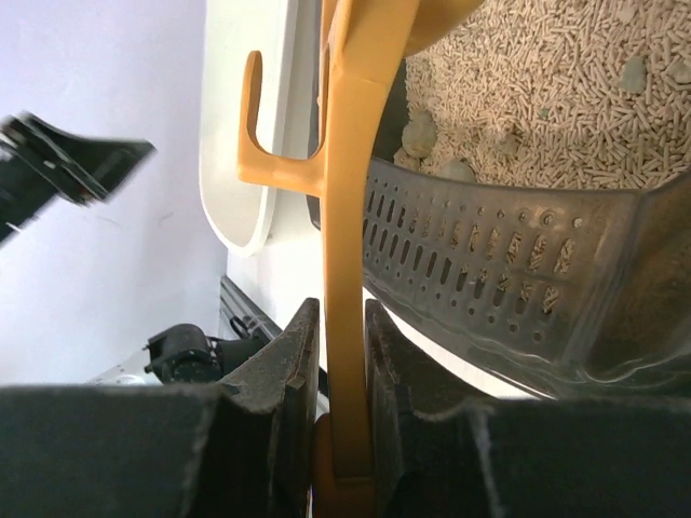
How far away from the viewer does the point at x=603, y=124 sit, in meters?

about 0.164 m

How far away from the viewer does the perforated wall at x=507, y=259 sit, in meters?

about 0.151 m

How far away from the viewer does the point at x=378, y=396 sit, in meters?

about 0.080 m

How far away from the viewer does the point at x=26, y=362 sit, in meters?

about 0.759 m

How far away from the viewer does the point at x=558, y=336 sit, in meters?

about 0.130 m

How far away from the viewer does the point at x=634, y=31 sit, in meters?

about 0.156 m

